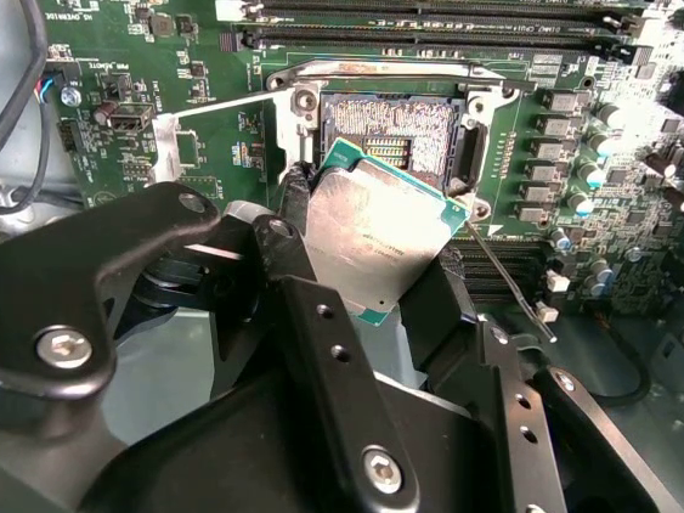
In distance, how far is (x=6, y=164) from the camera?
0.233 m

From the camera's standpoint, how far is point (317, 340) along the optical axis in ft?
0.263

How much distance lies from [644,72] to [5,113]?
0.242 meters

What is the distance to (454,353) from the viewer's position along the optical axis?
12.1 cm

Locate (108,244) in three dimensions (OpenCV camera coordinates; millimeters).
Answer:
(-41, -2, 83)

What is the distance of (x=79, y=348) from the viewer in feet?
0.205

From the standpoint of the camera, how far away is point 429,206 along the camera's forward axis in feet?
0.460

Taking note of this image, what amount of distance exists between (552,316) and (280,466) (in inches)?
8.34

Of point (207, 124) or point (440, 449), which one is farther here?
point (207, 124)

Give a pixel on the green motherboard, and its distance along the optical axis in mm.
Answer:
(117, 46), 188 mm

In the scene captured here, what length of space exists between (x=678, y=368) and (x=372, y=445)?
214mm

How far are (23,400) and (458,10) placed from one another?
184 mm

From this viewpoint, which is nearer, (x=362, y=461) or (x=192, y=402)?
(x=362, y=461)

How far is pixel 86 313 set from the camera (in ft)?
0.222

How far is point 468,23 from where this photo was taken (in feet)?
0.598

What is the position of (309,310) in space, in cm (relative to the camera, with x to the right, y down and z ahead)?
(-0.6, 1.0, 8.7)

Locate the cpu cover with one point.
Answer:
(182,137)

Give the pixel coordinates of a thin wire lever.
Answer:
[510,283]

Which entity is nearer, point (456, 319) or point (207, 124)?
point (456, 319)

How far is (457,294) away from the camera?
13.1 cm
